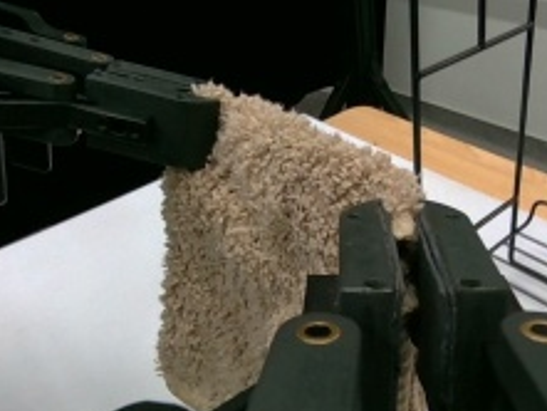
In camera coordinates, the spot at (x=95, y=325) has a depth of 44.0 centimeters.
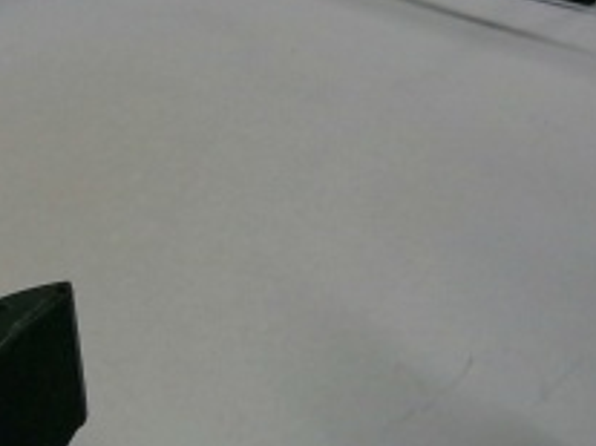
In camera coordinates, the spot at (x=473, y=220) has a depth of 18.1 centimeters.
